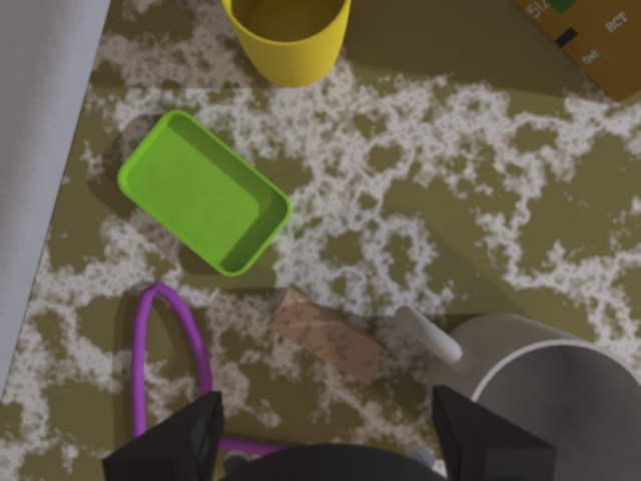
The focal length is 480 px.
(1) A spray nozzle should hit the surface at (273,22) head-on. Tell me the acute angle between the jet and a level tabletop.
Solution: 90°
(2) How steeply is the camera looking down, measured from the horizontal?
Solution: 89°
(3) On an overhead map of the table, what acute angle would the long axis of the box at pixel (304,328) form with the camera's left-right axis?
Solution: 30°
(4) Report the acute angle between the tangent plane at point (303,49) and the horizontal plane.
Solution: 90°
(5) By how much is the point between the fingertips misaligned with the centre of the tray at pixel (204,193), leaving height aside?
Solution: 3.7 inches
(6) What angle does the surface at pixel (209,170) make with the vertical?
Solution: 90°
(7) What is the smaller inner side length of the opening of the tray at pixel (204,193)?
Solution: 2.0 inches
